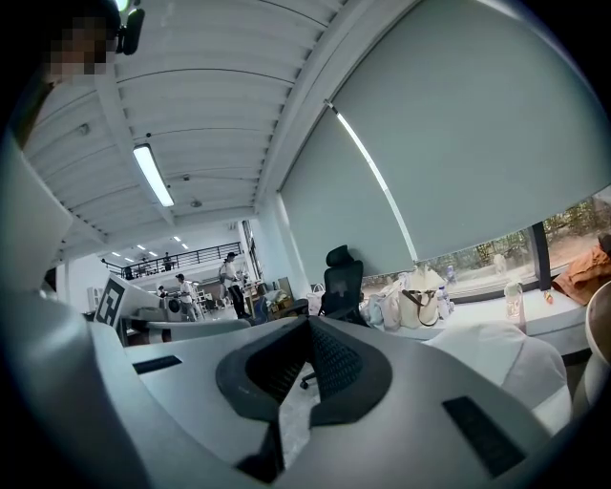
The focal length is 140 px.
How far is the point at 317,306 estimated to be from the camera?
184.0 cm

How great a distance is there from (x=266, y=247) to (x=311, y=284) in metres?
1.541

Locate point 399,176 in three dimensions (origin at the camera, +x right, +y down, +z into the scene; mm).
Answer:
(665, -507, 879)

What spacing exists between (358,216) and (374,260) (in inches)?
16.89

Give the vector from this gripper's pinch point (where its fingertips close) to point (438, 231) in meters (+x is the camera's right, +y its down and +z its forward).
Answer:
(0.849, -0.147, 0.628)

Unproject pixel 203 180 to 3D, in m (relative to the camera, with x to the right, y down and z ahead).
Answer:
(-1.771, -1.127, 2.011)

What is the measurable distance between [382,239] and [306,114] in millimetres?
1640

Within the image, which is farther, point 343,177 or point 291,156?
point 291,156

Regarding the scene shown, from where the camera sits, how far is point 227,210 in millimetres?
3116

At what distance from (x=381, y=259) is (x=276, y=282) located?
2490 millimetres

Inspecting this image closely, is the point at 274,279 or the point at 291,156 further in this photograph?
the point at 274,279

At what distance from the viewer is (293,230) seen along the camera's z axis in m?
2.451

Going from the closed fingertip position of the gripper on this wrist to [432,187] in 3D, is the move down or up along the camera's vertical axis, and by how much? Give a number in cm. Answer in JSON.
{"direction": "up", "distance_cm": 42.6}

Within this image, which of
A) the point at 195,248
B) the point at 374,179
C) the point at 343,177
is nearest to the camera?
the point at 374,179

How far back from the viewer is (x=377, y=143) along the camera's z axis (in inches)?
36.96

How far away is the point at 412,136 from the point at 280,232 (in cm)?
220.9

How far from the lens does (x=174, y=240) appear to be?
11.798ft

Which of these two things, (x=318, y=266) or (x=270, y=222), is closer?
(x=318, y=266)

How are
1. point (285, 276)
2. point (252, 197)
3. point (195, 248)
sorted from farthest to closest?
point (195, 248) > point (252, 197) > point (285, 276)

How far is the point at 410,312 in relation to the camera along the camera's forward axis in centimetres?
80.5

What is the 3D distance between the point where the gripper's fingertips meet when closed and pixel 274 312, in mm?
2200

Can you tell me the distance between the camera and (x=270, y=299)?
7.147 ft

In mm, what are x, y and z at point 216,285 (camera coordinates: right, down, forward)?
(-2954, 1259, 4102)

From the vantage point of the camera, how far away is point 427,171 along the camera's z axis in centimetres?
70.6

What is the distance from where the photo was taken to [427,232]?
31.55 inches

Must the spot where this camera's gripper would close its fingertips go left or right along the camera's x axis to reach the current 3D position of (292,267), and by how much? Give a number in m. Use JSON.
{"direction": "left", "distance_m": 0.249}

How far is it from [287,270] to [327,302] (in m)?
1.254
